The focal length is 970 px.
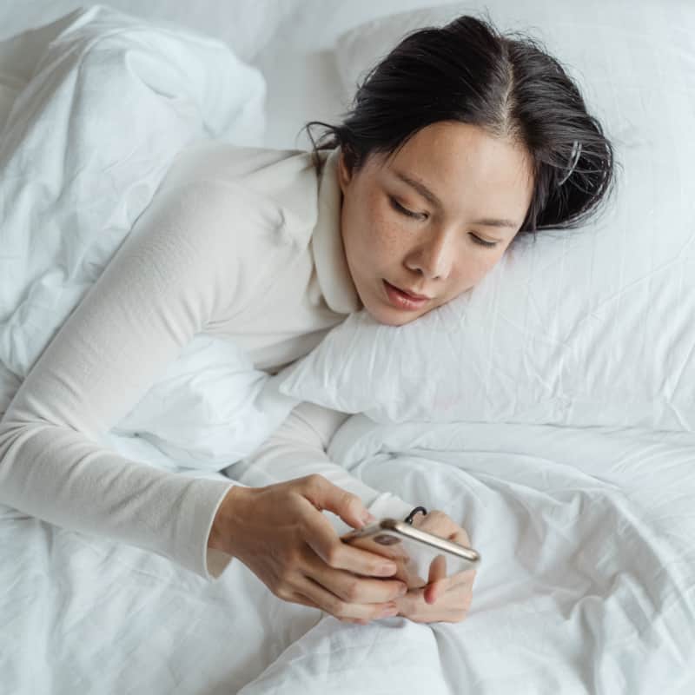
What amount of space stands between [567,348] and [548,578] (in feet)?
0.84

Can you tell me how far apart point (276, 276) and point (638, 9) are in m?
0.63

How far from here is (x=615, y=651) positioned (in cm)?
92

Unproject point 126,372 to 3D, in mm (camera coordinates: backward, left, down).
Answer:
(-1004, 229, 26)

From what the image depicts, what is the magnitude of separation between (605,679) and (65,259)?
0.72m

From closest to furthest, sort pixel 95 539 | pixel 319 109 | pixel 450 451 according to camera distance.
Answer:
pixel 95 539
pixel 450 451
pixel 319 109

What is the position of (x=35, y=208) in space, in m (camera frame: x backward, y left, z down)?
(-1.10, 0.35, -0.16)

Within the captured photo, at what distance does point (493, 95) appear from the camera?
1.00 metres

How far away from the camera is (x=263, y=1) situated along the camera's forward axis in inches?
64.7

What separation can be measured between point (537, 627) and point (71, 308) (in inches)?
23.6

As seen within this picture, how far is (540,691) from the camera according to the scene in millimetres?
897

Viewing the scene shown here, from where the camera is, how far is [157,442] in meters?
1.18

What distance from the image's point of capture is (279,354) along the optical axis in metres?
1.25

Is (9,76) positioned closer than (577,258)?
No

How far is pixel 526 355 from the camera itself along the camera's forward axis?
3.66 feet

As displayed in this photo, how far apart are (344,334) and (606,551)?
1.28 feet

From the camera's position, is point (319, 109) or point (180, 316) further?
point (319, 109)

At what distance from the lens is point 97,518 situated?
0.94 meters

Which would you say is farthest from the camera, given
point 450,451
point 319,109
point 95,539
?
point 319,109

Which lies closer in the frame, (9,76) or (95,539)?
(95,539)

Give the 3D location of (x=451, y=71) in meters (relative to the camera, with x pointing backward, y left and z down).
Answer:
(-1.02, -0.11, -0.29)

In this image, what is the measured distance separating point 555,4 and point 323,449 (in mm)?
677

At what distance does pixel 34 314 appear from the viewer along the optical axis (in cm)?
106
